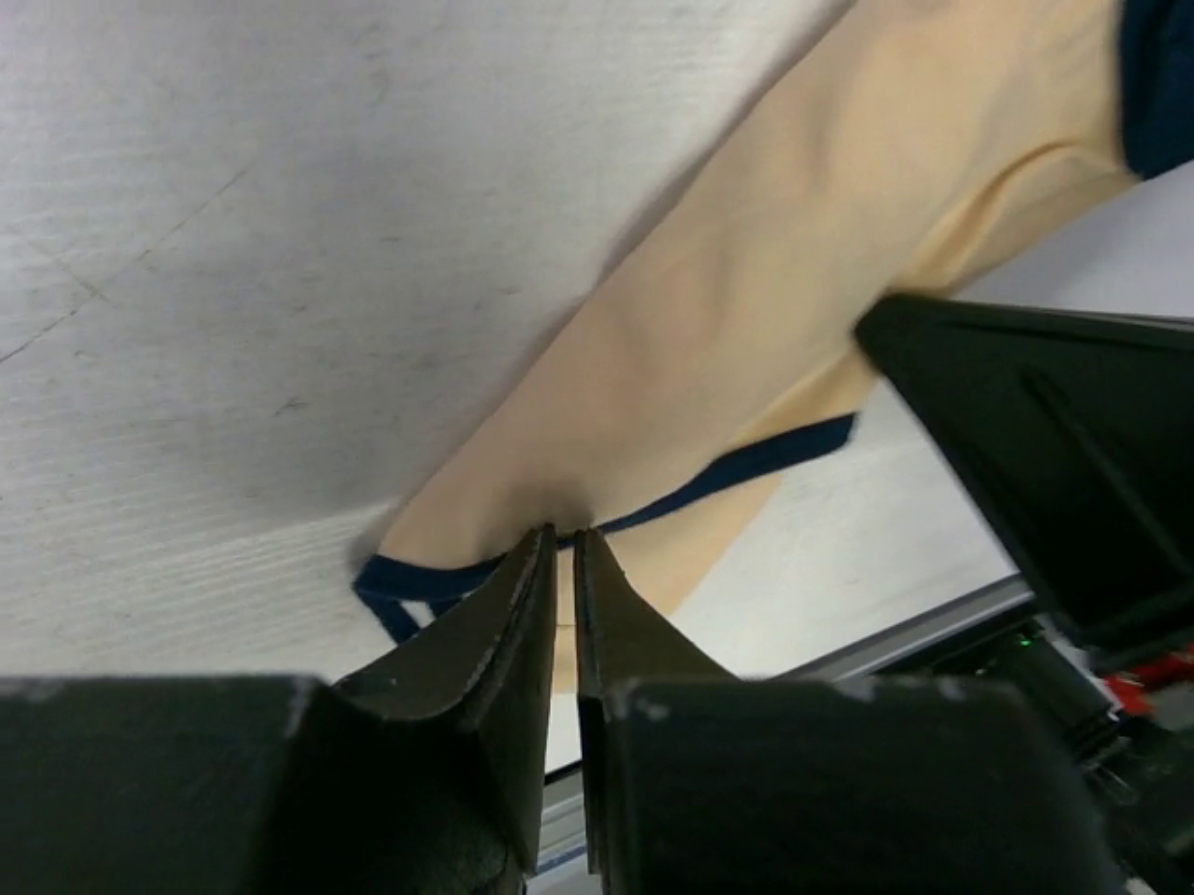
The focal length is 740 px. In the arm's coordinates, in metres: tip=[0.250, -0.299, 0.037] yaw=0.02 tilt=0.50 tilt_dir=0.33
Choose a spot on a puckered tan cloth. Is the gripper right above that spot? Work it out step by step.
Puckered tan cloth: at (786, 299)
Where the gripper would land: (533, 485)
Offset right in the image ≈ 0.057 m
Offset up in the image ≈ 0.034 m
Image right, in the arm's axes = (cos(yaw), sin(yaw)) = (cos(0.02), sin(0.02)) = (1.000, 0.020)
Image up, in the arm's axes = (-sin(yaw), cos(yaw)) = (-0.020, 1.000)
Move = offset right * image right + offset up * image up = 0.057 * (1.000, 0.020) + 0.034 * (-0.020, 1.000) = (0.056, 0.035) m
Goal = tip + move = (0.250, -0.299) + (0.056, 0.035) = (0.306, -0.264) m
Length of the move = sqrt(0.056^2 + 0.035^2) = 0.066 m
Lined up (within 0.02 m)? 0.066 >= 0.02, so no
